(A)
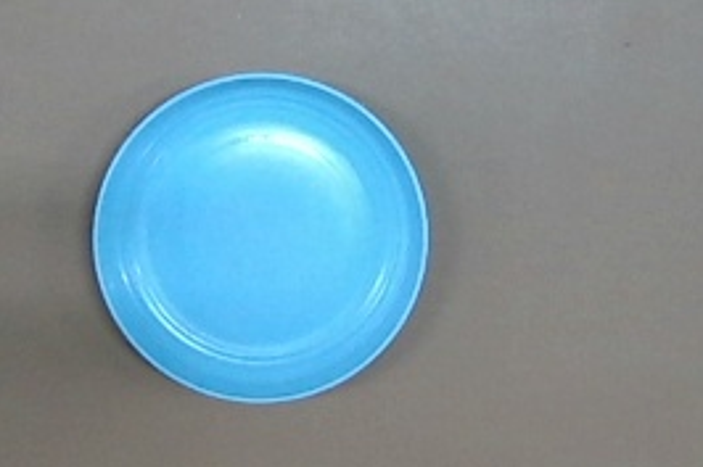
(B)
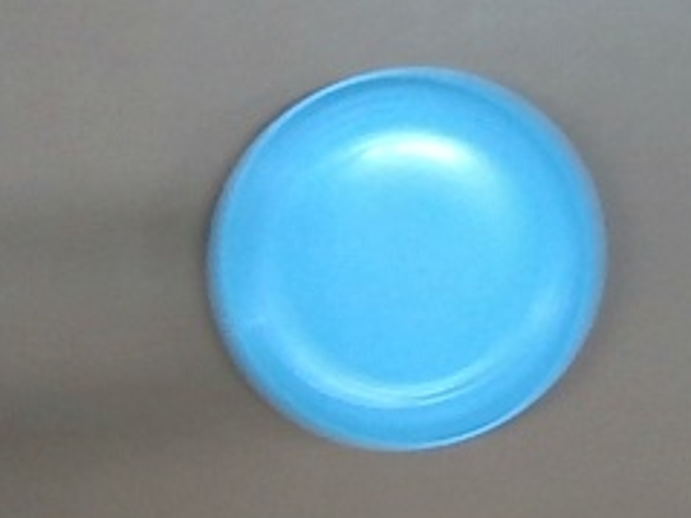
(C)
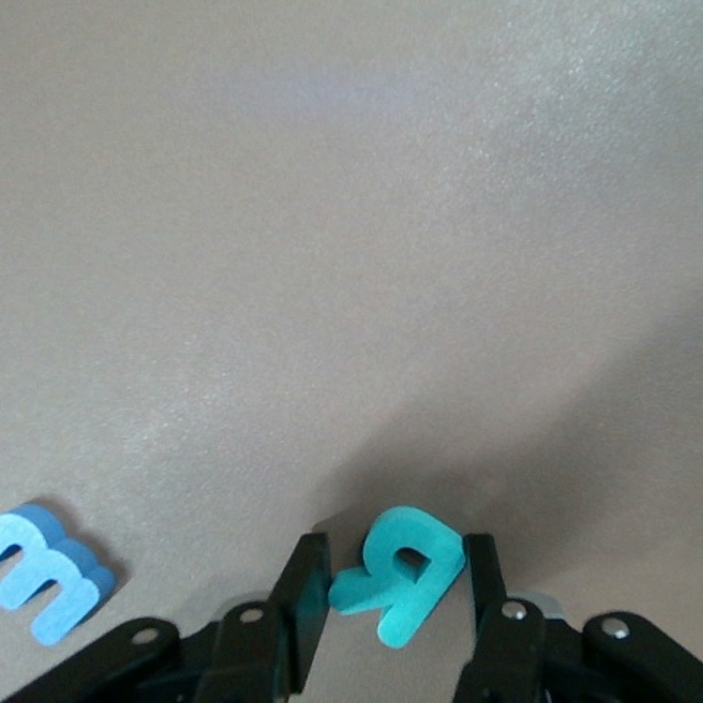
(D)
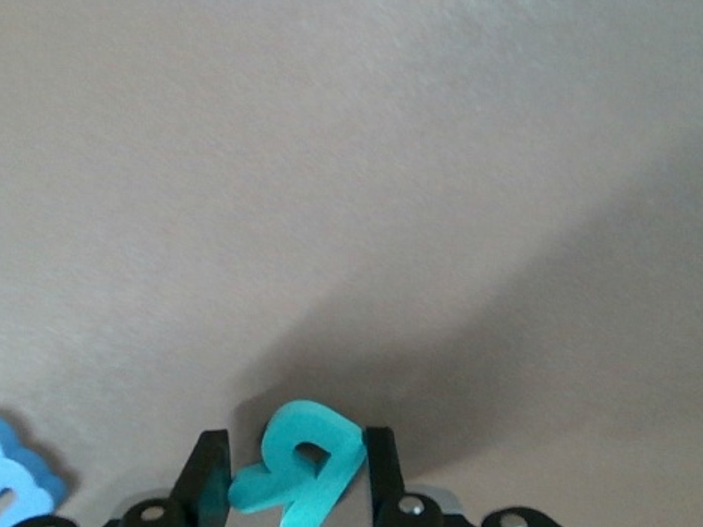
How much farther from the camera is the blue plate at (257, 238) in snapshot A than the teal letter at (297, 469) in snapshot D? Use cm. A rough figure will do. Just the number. 48
